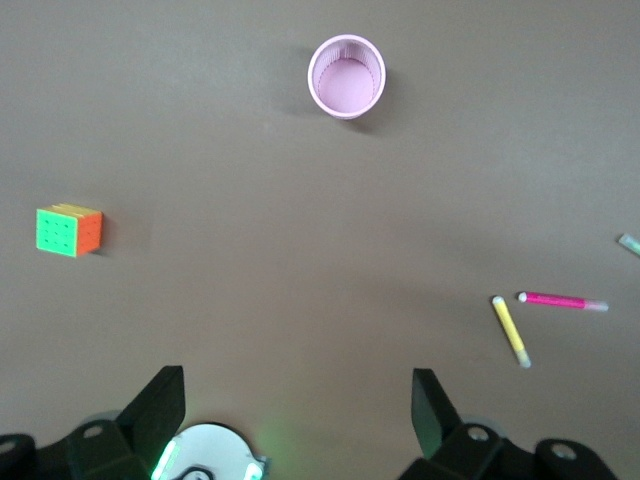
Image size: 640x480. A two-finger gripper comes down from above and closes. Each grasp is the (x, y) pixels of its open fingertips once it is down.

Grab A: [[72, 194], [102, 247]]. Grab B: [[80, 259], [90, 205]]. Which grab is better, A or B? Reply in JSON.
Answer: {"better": "B", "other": "slips"}

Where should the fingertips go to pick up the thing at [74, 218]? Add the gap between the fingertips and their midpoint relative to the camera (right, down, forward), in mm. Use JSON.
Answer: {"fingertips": [[54, 203], [85, 255]], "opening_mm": 90, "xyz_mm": [-389, -22, 591]}

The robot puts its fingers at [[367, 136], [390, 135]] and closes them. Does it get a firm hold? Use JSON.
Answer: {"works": false, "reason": "misses"}

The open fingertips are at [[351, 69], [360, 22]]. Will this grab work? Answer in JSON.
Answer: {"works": true}

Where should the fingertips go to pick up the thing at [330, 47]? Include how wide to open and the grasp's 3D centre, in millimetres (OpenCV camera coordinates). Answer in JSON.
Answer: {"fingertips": [[368, 80], [391, 79]], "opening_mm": 28, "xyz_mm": [70, -200, 471]}

